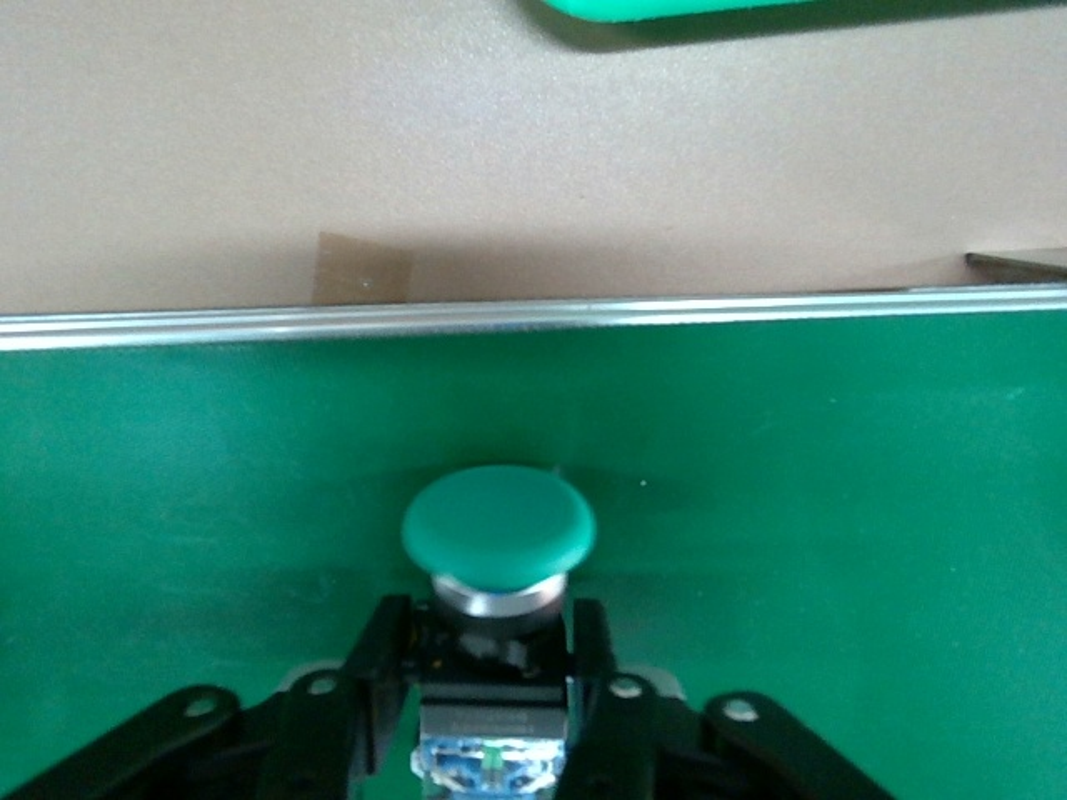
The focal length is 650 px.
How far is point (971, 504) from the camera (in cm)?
15.2
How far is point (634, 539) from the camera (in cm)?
15.3
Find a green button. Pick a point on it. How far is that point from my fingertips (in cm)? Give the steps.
Where the fingertips would meet: at (495, 637), depth ≈ 16.4 cm
Green button: at (502, 529), depth ≈ 13.6 cm
Forward = object depth − fingertip depth = 13.6 − 16.4 = -2.8 cm
Right of the fingertips ≈ 0.3 cm
Down from the fingertips ≈ -3.3 cm
Distance = √(forward² + right² + down²) = √((-2.8)² + 0.3² + (-3.3)²) = 4.3 cm
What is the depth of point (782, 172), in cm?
19.1
